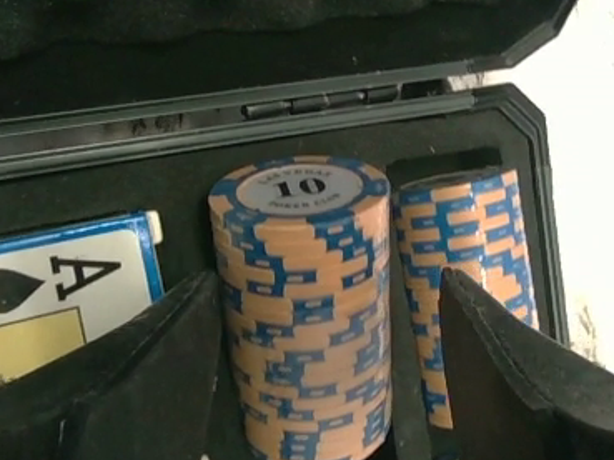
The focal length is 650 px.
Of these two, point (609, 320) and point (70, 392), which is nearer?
point (70, 392)

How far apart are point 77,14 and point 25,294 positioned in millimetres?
60

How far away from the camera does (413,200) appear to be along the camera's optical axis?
0.172 metres

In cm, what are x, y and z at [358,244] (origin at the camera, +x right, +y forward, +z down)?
(1.1, 14.0, 0.3)

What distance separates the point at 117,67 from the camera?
14.8 centimetres

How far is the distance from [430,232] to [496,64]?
54mm

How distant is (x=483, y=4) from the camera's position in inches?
7.18

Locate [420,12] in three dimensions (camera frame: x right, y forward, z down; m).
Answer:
(0.032, 0.180, -0.061)

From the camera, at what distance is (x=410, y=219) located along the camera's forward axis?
0.570 feet

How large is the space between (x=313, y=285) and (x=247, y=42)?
0.064m

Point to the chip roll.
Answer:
[303,312]

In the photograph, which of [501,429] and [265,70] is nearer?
[501,429]

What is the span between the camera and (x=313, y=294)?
141mm

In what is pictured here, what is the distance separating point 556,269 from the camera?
199 mm

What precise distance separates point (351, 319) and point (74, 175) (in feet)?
0.225

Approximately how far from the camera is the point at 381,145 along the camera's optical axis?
0.575ft

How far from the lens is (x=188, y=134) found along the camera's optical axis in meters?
0.155

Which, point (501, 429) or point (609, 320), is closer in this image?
point (501, 429)
